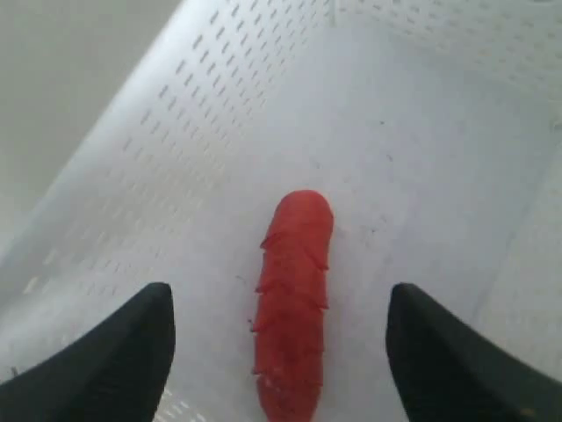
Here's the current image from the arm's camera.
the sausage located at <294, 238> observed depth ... 7.0 in
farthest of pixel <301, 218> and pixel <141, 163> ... pixel <301, 218>
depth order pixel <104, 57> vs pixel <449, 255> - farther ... pixel <104, 57>
